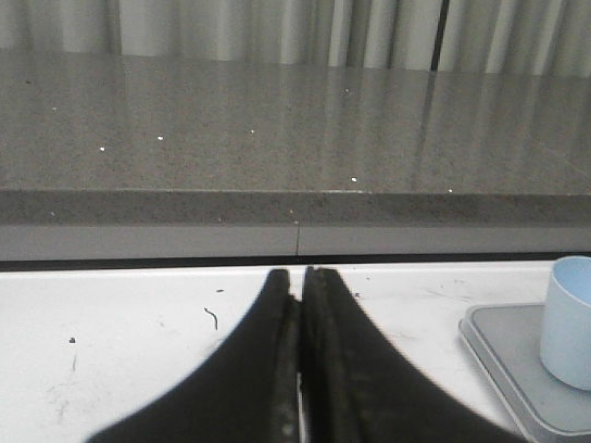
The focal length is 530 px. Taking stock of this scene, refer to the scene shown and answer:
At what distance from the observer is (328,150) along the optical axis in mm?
693

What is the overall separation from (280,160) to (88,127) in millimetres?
265

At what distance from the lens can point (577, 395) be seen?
416 mm

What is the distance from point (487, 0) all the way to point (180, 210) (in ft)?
3.07

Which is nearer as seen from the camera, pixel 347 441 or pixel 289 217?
pixel 347 441

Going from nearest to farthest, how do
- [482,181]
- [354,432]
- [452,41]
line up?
1. [354,432]
2. [482,181]
3. [452,41]

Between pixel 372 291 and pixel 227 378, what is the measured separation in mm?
520

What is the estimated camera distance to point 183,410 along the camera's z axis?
0.216 ft

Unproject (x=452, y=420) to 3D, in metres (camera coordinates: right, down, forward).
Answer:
(0.019, 0.024, 0.065)

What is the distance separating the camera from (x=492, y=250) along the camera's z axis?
0.65 metres

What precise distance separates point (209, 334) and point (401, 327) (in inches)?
7.36

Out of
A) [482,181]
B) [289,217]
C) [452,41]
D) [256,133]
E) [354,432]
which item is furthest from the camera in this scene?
[452,41]

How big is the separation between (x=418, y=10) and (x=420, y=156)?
1.915ft

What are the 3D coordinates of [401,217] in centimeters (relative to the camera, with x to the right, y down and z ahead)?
(12.1, -0.4, 60.7)

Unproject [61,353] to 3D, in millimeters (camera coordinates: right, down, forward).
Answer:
(-201, 112, 474)

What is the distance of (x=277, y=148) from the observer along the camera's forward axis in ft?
2.26

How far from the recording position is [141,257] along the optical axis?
0.60 metres

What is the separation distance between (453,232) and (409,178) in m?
0.08

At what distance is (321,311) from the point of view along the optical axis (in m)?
0.10

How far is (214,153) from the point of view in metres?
0.66

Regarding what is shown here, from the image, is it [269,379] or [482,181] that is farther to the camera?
[482,181]

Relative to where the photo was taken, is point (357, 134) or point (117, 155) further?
point (357, 134)

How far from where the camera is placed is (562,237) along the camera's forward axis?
65.7cm
